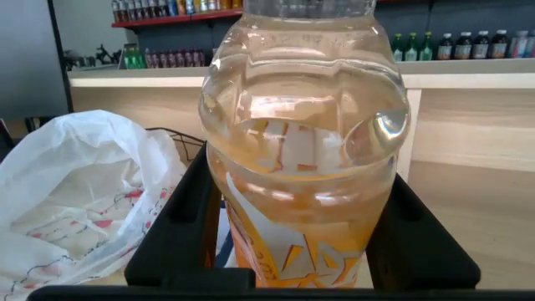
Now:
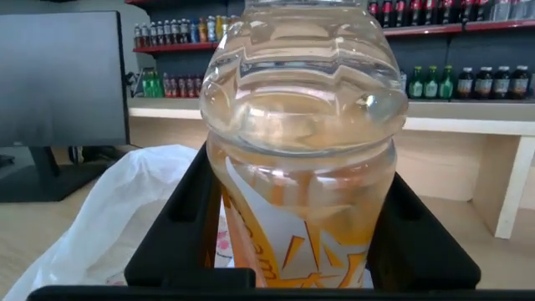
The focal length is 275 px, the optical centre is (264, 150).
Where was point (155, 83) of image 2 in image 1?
[138, 59]
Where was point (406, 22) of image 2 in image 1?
out of view
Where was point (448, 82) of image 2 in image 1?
[427, 49]
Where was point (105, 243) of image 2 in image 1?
[31, 202]
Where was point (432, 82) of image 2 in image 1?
[412, 49]
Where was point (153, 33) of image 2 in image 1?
[131, 7]
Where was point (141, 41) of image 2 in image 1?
[119, 15]
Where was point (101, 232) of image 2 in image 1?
[25, 191]
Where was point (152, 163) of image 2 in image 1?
[79, 129]
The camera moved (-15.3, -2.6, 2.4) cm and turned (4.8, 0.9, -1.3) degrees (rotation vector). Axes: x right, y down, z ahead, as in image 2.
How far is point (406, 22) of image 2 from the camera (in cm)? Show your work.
Match in image 1: out of view, so can't triangulate
Depth by eye ~ 154.5 cm
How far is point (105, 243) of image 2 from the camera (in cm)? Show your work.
Match in image 1: (31, 202)
Lens distortion: small
With the camera's turn undone = (31, 202) rotated by (-4.8, -0.9, 1.3) degrees = (17, 222)
Shift in x = 17 - 105 = -88 px
Pixels from centre = 17 - 264 = -247 px
Depth = (focal length * move right - pixels from centre * move ahead) / shift = (275 * (-15.3) - (-247) * 2.4) / (-88) = (-4207.5 - (-592.8)) / (-88) = -3614.7 / (-88) = 41.1 cm
